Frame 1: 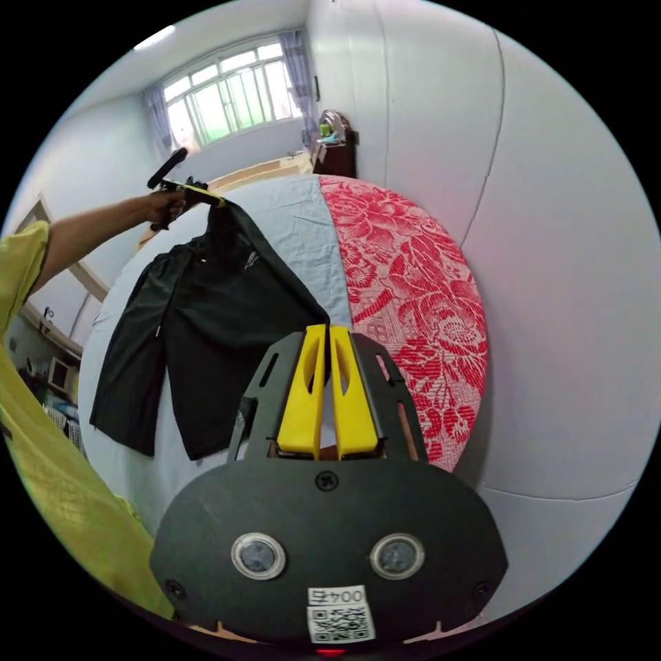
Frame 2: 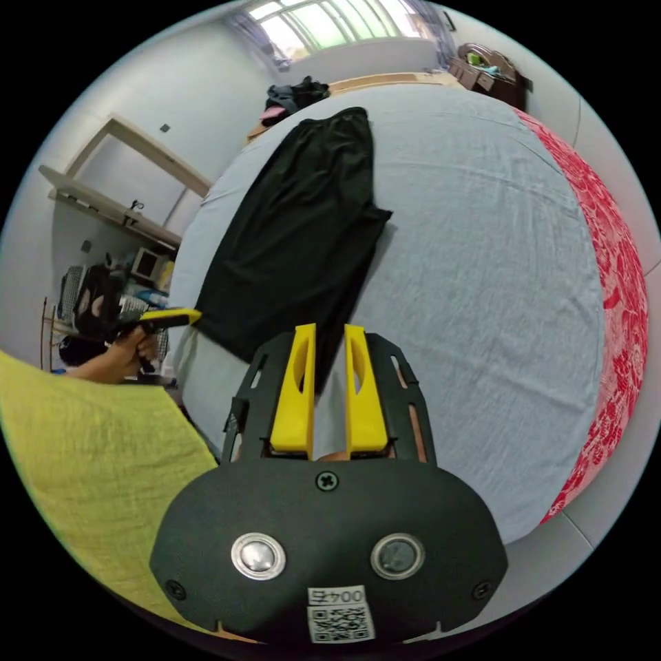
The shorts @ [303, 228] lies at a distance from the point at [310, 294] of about 14.7 cm.
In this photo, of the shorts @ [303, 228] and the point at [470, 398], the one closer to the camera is the point at [470, 398].
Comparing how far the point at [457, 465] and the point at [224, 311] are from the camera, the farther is the point at [224, 311].
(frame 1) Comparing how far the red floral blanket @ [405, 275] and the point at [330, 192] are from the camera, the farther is the point at [330, 192].
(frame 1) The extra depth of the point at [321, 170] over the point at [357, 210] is 67.8 cm.
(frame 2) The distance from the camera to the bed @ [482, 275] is 21.3 cm.
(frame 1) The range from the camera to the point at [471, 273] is 44.4 cm.
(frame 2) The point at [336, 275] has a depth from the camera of 27.9 cm.
